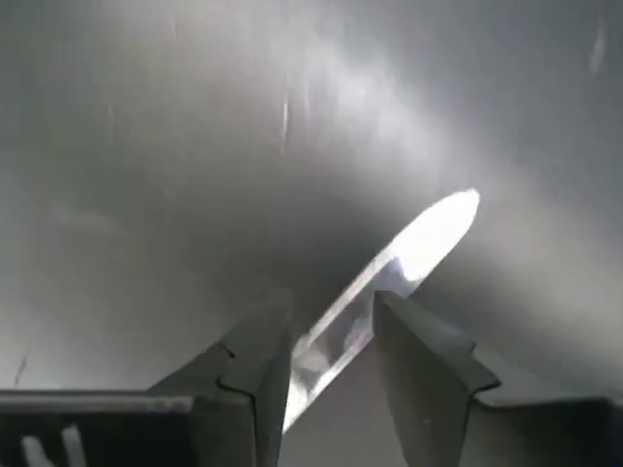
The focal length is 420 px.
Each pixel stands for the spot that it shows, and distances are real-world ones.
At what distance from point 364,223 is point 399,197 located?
1.6 centimetres

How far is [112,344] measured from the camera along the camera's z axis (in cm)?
16.8

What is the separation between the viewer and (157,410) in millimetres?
35

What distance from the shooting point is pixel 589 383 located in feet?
0.492

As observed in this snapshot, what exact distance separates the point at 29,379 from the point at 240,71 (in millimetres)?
156

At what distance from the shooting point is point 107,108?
0.541 feet

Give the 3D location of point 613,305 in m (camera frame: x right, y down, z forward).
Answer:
(0.104, 0.025, 0.148)

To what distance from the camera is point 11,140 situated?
17.0cm

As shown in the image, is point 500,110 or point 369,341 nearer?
point 369,341

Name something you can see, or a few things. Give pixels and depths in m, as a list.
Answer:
- blade (440,227): 0.153 m

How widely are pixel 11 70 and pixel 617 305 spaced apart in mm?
250

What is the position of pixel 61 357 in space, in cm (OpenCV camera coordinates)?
(-10.5, 5.2, 17.1)

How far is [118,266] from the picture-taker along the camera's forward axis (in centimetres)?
16.7

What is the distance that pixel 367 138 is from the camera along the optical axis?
0.155 metres

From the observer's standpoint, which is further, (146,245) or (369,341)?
(146,245)

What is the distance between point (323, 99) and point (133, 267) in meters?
0.100

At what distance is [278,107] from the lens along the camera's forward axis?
15.8 cm
